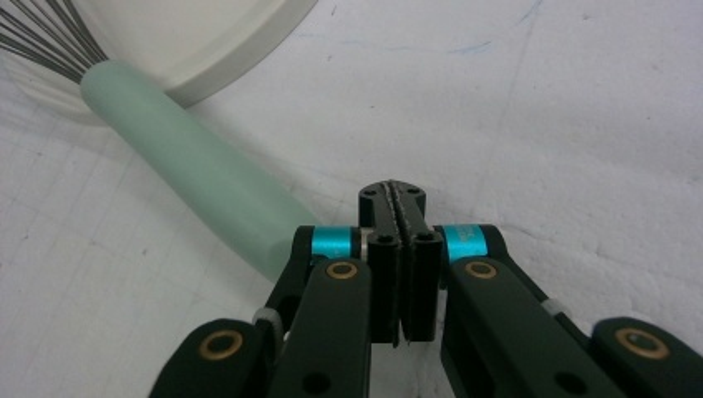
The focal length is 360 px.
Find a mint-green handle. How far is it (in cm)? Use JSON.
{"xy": [237, 199], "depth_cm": 11.6}
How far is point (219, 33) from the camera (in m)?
0.142
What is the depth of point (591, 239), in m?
0.097
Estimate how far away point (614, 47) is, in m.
0.108
